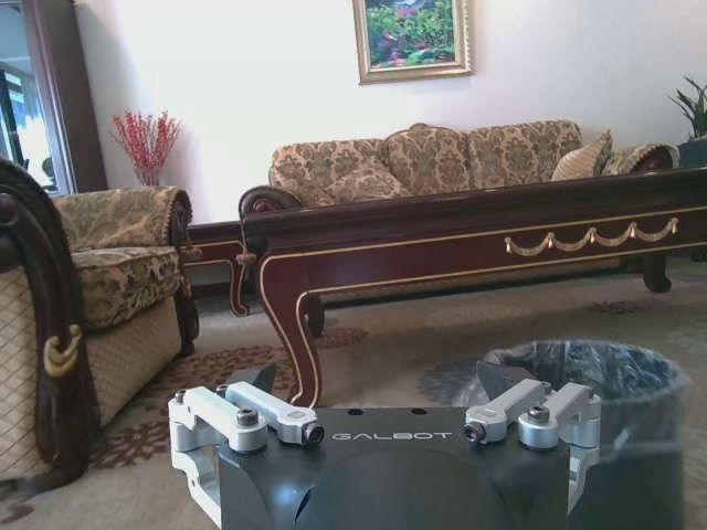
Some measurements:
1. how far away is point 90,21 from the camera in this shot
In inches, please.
around 110.7 inches
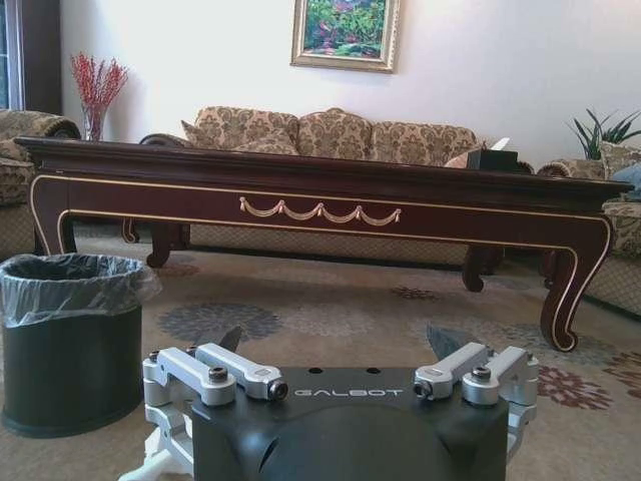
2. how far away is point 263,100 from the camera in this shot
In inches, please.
around 121.1 inches
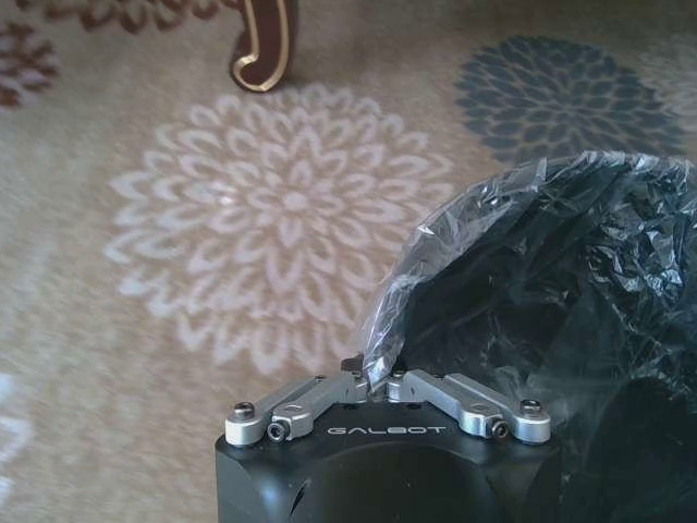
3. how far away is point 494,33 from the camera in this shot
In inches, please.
around 30.1 inches
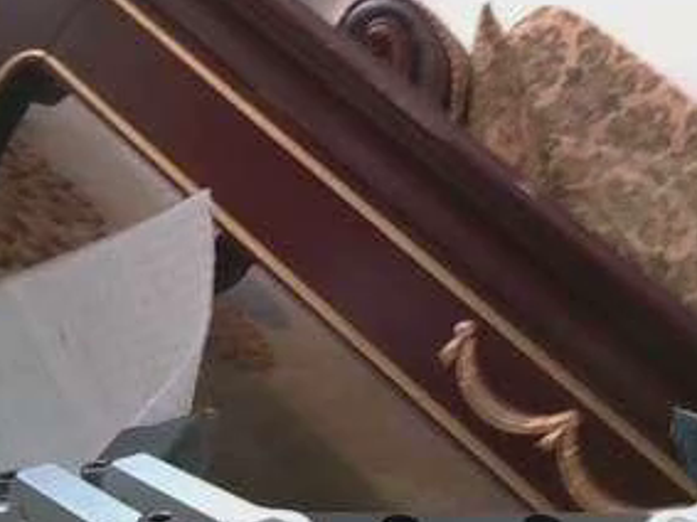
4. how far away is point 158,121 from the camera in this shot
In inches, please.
around 36.0 inches
